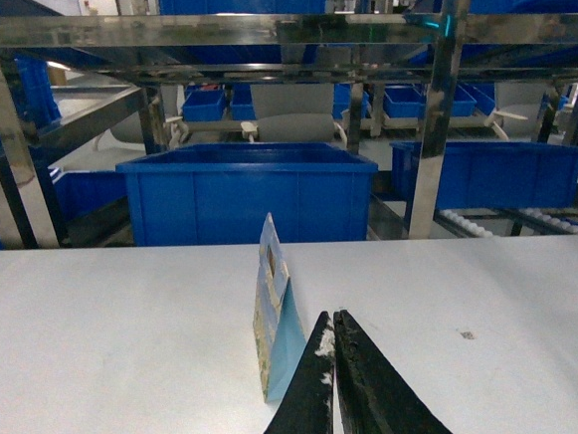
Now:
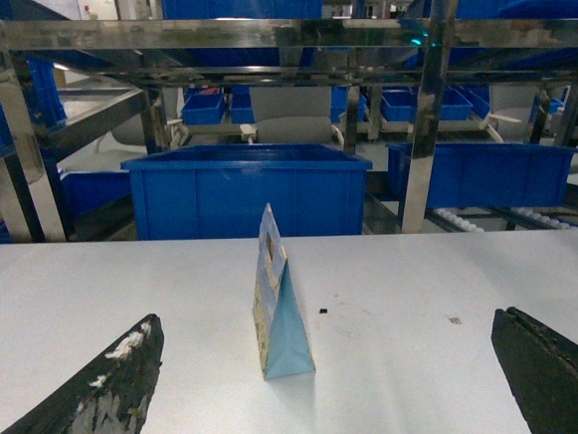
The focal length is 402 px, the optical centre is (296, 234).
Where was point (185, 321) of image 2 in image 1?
[182, 335]
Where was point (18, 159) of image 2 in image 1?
[7, 162]
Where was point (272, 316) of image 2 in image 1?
[273, 336]
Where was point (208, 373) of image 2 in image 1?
[205, 395]
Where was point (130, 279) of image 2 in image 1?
[125, 288]
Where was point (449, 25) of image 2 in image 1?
[461, 20]
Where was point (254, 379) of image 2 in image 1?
[254, 402]
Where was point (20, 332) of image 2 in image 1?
[7, 348]
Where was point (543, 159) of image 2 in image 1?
[553, 159]
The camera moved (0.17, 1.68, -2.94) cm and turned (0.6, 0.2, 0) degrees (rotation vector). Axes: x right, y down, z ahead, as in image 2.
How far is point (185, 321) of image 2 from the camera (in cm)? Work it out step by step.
Same point in image 1: (182, 335)
Lens distortion: small
With the camera's turn undone = (182, 335) rotated by (-0.6, -0.2, 0) degrees = (180, 340)
Parallax in y = 340 − 321 = 19 px
Pixels from centre = 340 − 234 = 106 px
Depth = (focal length × move down − pixels from centre × move ahead) ÷ parallax = (402 × 1.68 − 106 × (-2.94)) ÷ 19 = (675.36 − (-311.64)) ÷ 19 = 987 ÷ 19 = 51.9 cm
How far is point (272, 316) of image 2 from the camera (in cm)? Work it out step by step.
Same point in image 1: (273, 336)
Lens distortion: small
With the camera's turn undone = (273, 336) rotated by (-0.6, -0.2, 0) degrees = (272, 341)
Parallax in y = 341 − 316 = 25 px
Pixels from centre = 341 − 234 = 107 px
Depth = (focal length × move down − pixels from centre × move ahead) ÷ parallax = (402 × 1.68 − 107 × (-2.94)) ÷ 25 = (675.36 − (-314.58)) ÷ 25 = 989.94 ÷ 25 = 39.6 cm
